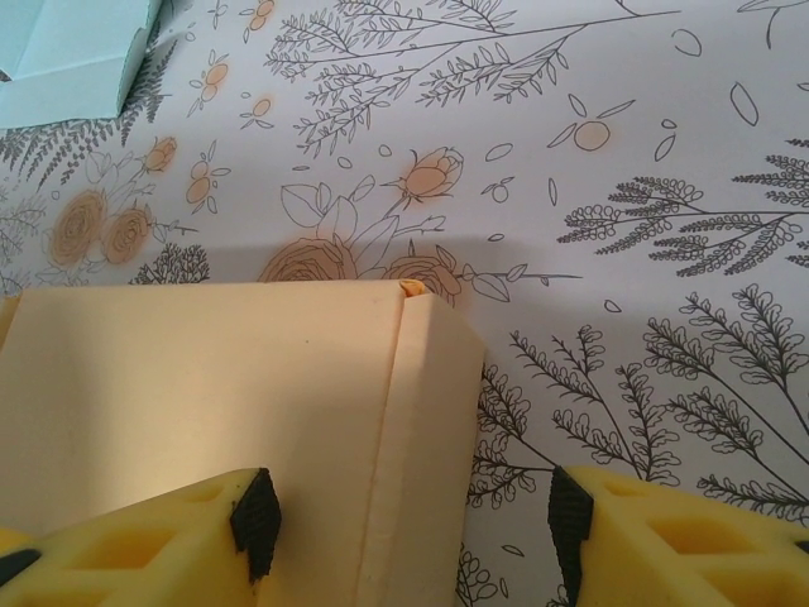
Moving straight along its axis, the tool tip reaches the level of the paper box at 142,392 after 0.030m.
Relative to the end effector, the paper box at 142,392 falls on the left.
